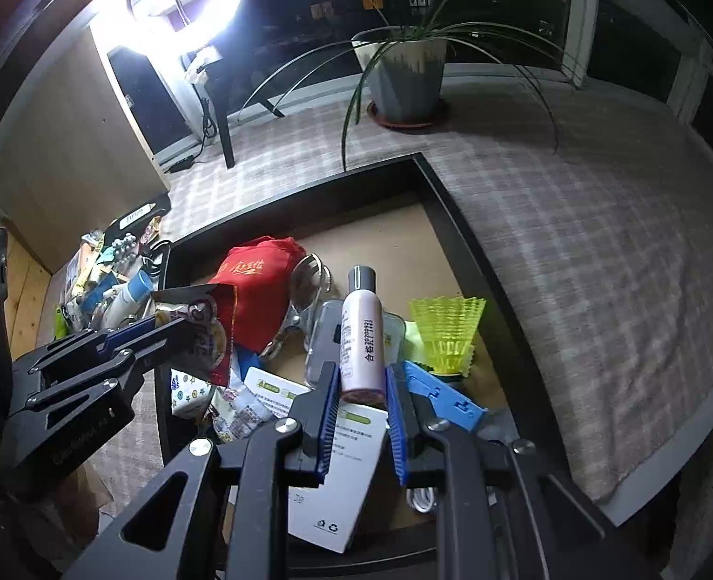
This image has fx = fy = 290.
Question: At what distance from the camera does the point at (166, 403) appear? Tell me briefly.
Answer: Relative to the camera, the point at (166, 403) sits at a depth of 205 millimeters.

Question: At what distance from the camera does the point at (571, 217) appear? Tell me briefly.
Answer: Relative to the camera, the point at (571, 217) sits at a depth of 262 millimeters.

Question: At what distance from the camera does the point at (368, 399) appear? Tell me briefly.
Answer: Relative to the camera, the point at (368, 399) sits at a depth of 110 millimeters.

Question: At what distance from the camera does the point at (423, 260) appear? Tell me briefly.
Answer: Relative to the camera, the point at (423, 260) sits at a depth of 270 millimeters.

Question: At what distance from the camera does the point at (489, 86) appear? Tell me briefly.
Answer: Relative to the camera, the point at (489, 86) sits at a depth of 414 millimeters.

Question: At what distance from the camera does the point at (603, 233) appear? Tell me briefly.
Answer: Relative to the camera, the point at (603, 233) sits at a depth of 245 millimeters.

